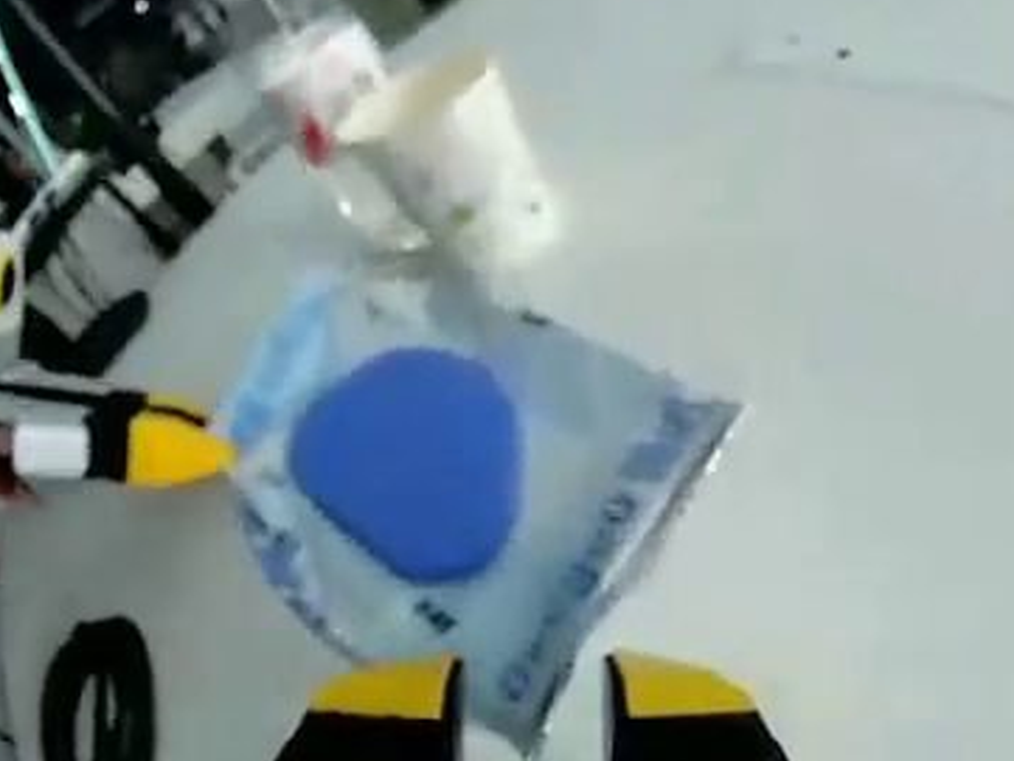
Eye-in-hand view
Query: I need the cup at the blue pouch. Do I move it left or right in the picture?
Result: right
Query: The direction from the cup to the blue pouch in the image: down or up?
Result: down
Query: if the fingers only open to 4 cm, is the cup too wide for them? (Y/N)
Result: Y
